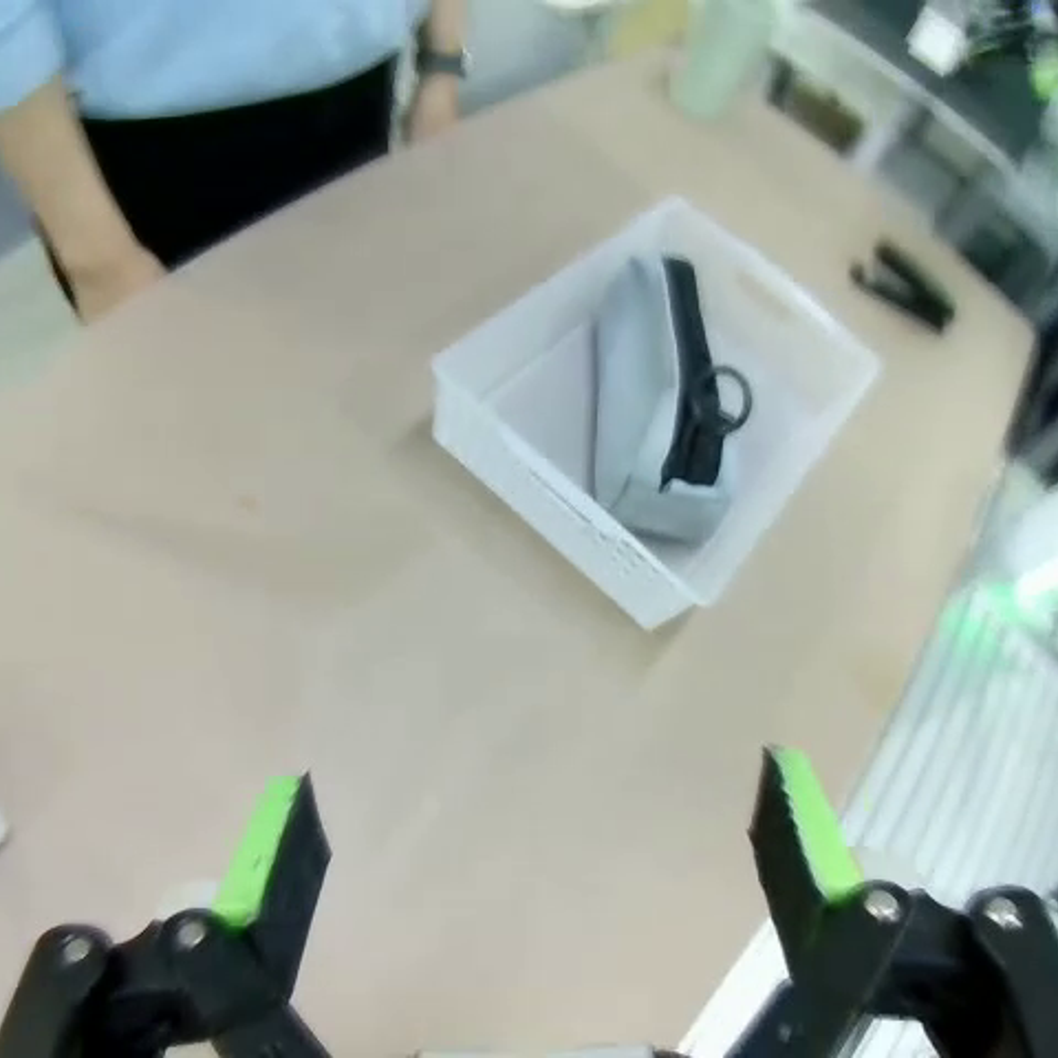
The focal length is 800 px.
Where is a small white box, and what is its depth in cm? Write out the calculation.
Position in the image: (516, 391)
Endpoints: (535, 289), (780, 511)
Size in the image = √((780 − 535)² + (511 − 289)²) = 331 px
True size ≈ 21.6 cm
Distance = focal length × true size / size in the image = 800 × 21.6 / 331 = 52.2 cm
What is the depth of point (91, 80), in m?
0.47
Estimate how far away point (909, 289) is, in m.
0.72
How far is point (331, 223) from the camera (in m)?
0.59
